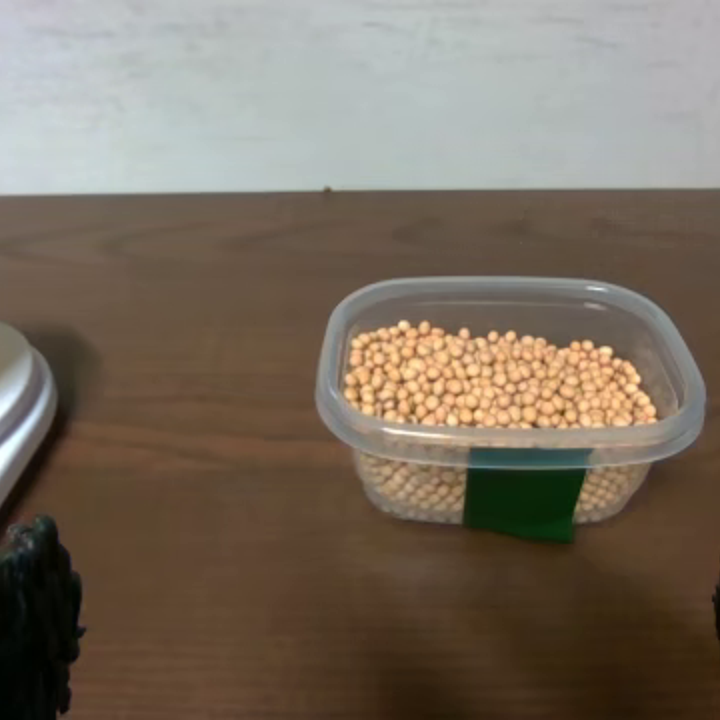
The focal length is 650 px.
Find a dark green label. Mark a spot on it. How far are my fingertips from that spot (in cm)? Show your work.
Where the fingertips would meet: at (383, 595), depth ≈ 9.5 cm
Dark green label: at (519, 499), depth ≈ 27.5 cm
Forward = object depth - fingertip depth = 27.5 - 9.5 = 18.0 cm
Right of the fingertips ≈ 5.7 cm
Down from the fingertips ≈ 2.5 cm
Distance = √(forward² + right² + down²) = √(18.0² + 5.7² + 2.5²) = 19.0 cm
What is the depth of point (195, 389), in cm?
38.4
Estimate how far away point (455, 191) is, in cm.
60.3
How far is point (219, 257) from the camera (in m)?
0.52
